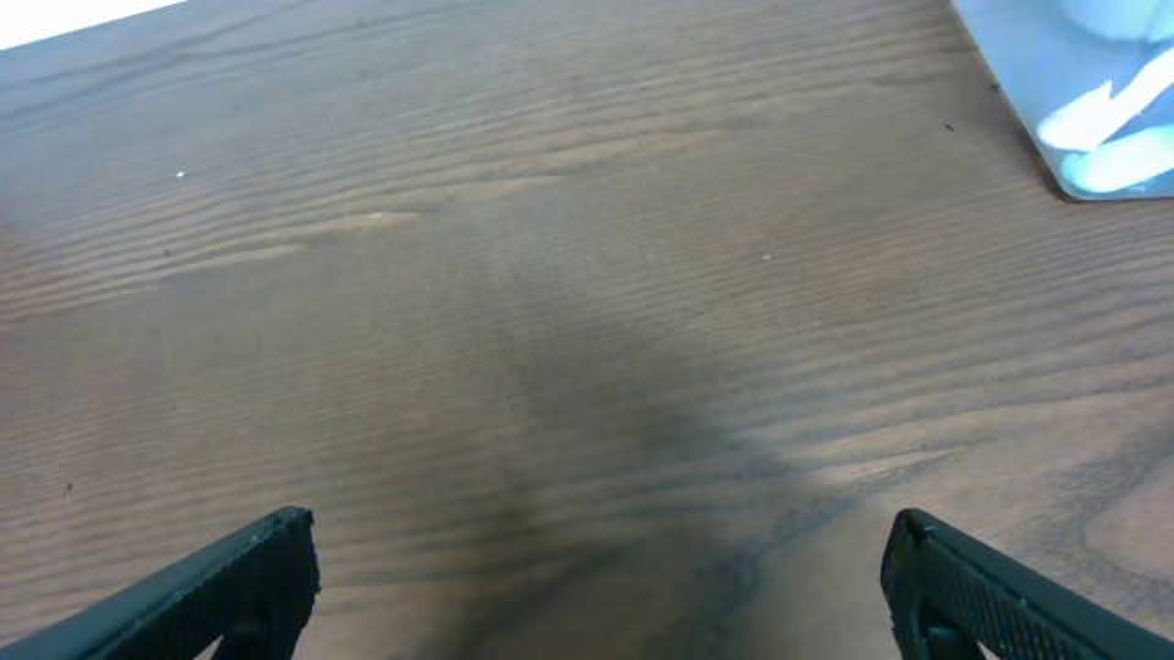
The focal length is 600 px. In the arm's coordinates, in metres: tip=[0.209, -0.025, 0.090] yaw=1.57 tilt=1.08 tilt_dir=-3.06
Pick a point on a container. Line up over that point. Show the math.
Container: at (1101, 110)
Where the gripper would land: (637, 640)
Gap right in the picture ≈ 0.204 m
Gap up in the picture ≈ 0.191 m
Picture right, in the arm's axes = (cos(yaw), sin(yaw)) = (cos(1.57), sin(1.57)) = (0.001, 1.000)
Picture up, in the arm's axes = (-sin(yaw), cos(yaw)) = (-1.000, 0.001)
Move = gap right · picture right + gap up · picture up = 0.204 · (0.001, 1.000) + 0.191 · (-1.000, 0.001) = (-0.191, 0.204) m
Target = tip + move = (0.209, -0.025) + (-0.191, 0.204) = (0.018, 0.179) m
Length of the move = √((-0.191)² + 0.204²) = 0.279 m
Lined up to begin with (within 0.02 m)? 0.279 ≥ 0.02, so no
